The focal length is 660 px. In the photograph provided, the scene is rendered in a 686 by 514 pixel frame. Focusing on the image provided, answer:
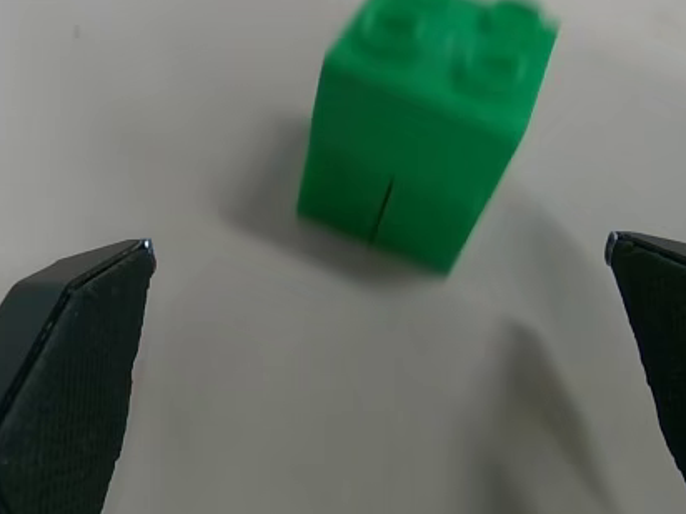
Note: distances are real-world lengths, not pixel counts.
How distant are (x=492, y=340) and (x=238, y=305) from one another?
1.68 inches

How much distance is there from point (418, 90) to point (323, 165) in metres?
0.022

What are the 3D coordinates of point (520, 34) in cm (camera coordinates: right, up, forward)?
(2.8, 3.5, 10.1)

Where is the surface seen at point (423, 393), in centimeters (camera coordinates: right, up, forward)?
(1.3, -2.1, 10.4)

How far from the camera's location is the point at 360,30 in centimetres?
9.7

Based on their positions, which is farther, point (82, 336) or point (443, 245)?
point (443, 245)

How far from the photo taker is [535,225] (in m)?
0.126

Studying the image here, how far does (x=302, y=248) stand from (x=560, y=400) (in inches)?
1.95

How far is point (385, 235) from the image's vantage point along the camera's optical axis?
0.379ft

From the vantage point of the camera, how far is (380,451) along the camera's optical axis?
9.6 cm

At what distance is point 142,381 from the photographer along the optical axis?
0.094 metres

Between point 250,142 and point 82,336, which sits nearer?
point 82,336

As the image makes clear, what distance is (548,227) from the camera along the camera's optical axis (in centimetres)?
12.6

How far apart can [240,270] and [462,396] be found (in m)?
0.041

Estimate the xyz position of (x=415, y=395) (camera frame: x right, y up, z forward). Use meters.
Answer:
(0.011, -0.021, 0.103)

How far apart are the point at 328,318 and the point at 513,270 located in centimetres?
3.6

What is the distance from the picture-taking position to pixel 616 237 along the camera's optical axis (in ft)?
0.329

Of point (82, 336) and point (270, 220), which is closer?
point (82, 336)

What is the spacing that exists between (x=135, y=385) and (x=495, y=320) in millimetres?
60

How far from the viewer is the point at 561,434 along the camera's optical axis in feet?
0.337

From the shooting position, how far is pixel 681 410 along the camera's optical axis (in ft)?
0.271
